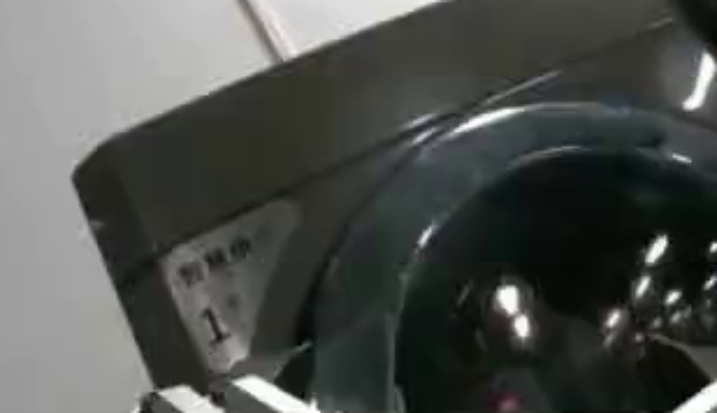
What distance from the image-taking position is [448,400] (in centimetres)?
65.1

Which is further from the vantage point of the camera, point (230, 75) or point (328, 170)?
point (230, 75)

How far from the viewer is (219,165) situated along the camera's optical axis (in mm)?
715

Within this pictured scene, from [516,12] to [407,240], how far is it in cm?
31.1

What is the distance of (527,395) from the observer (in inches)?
25.93

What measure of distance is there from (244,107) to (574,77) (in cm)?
33.4

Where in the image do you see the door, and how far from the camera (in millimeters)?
(636,300), 695 millimeters

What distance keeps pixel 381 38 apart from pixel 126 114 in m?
1.070

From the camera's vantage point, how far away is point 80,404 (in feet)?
4.606

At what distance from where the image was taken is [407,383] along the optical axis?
63.5 centimetres

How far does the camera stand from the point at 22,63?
1.774 meters

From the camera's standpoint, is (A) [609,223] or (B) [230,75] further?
(B) [230,75]

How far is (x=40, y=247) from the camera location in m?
1.554

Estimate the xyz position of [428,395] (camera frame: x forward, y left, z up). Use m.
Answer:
(0.643, -0.060, -0.157)

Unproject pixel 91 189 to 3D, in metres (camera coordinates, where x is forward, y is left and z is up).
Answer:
(0.736, 0.241, 0.017)

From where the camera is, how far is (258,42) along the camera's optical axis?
1826mm

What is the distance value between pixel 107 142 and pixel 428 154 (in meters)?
0.295

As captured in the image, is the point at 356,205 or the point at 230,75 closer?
the point at 356,205
